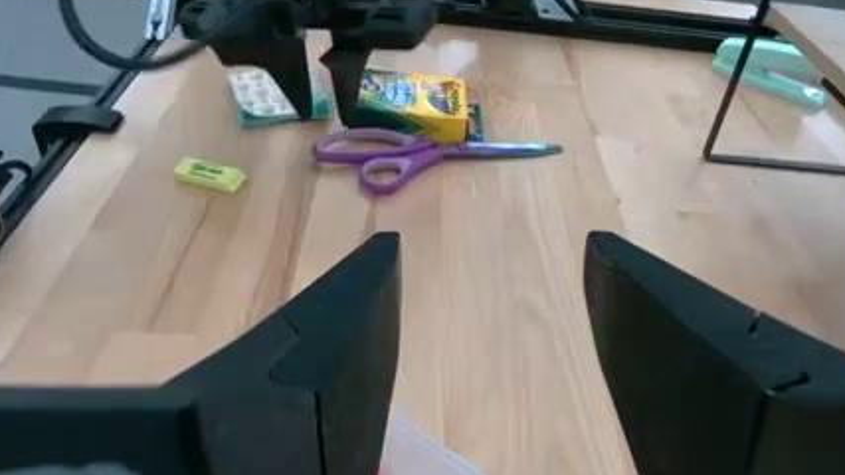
Determine the left-right offset of the yellow-green crayon box at (412, 101) from the fingertips.
Options: right 2.6 centimeters | left 2.6 centimeters
left 2.6 centimeters
Give me the depth of the yellow-green crayon box at (412, 101).
Options: 28.5 centimeters | 15.2 centimeters | 53.6 centimeters | 100.5 centimeters
53.6 centimeters
